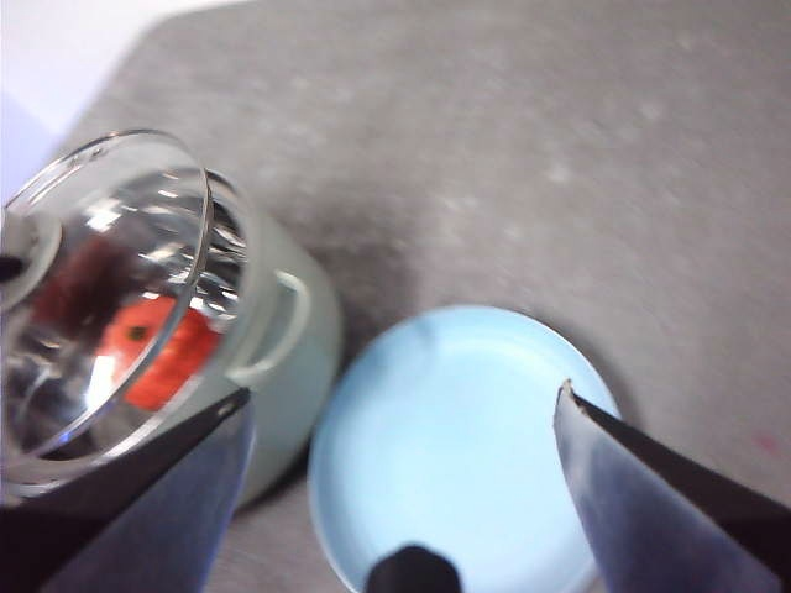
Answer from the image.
quick check: the blue plate seen at (x=435, y=451) left or right of the tool tip
Answer: right
quick check: the orange pumpkin seen at (x=139, y=321) left or right of the tool tip
Answer: left
quick check: the lid seen at (x=105, y=234) left or right of the tool tip
Answer: left
As viewed from the wrist camera, by how much is the blue plate seen at (x=435, y=451) above or below the gripper's line?
Answer: down by 15.9 cm
how far do I still have to push forward to be even with the orange pumpkin seen at (x=139, y=321)
Answer: 24.2 cm
how far ahead along the gripper direction is the blue plate seen at (x=435, y=451)
Answer: 19.2 cm
How much more must the gripper move forward for its fingers to be level with the lid seen at (x=105, y=234)?
Answer: 29.3 cm
